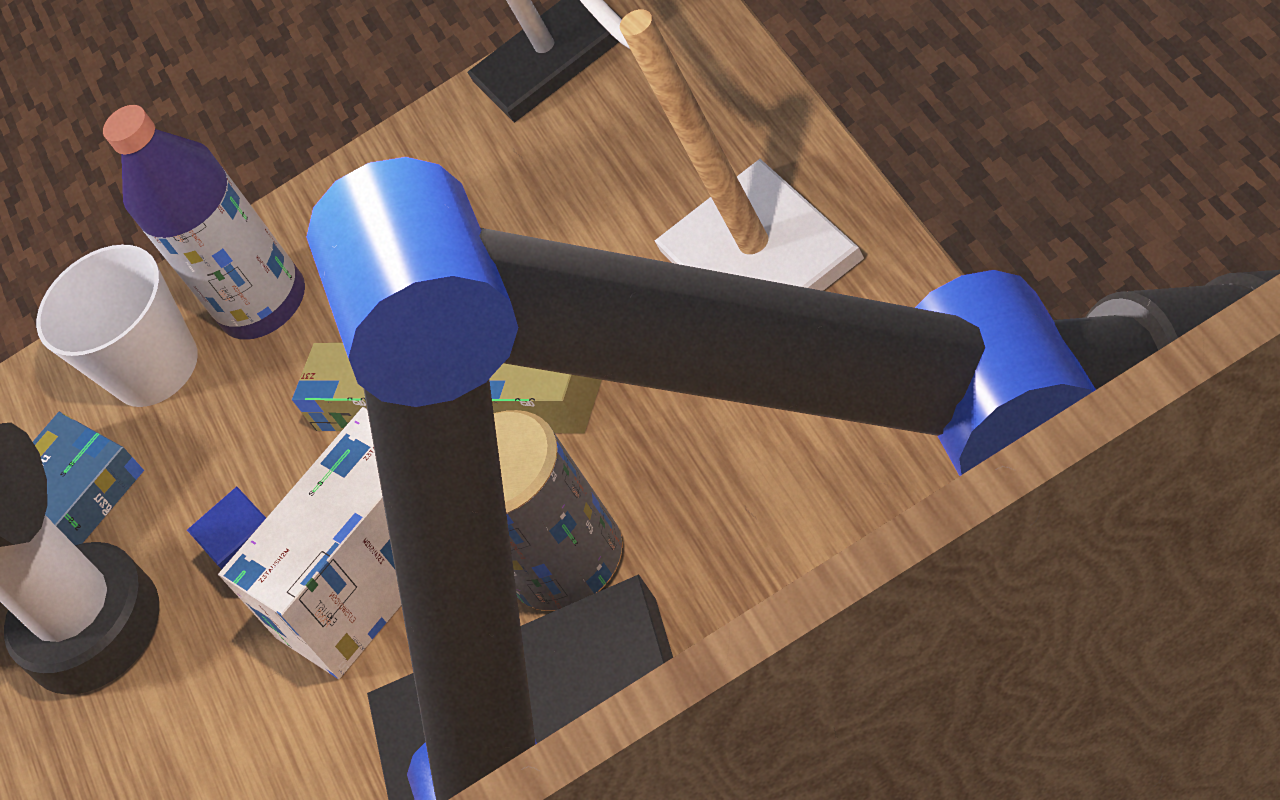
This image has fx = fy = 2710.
Input: Can you tell how far the can seen at x=552, y=517 is from the camera?
Output: 5 ft
Input: How far does the surface at x=103, y=278 lie from the point of view of this shot?
Output: 6 ft
Input: How far off is the bottle seen at x=204, y=227 from whoever took this picture?
Output: 6 ft
Input: hey which is further back, the box seen at x=324, y=557 or the surface at x=872, y=798
Output: the box seen at x=324, y=557
Input: What depth does the camera see the cup seen at x=107, y=311 at?
Output: 6 ft
Input: Say whether the surface at x=521, y=683 sits closer to the lens than the surface at x=122, y=364 does.
Output: yes
Input: Say which is more distant from the camera: the surface at x=772, y=22 or the surface at x=18, y=437.
Output: the surface at x=772, y=22
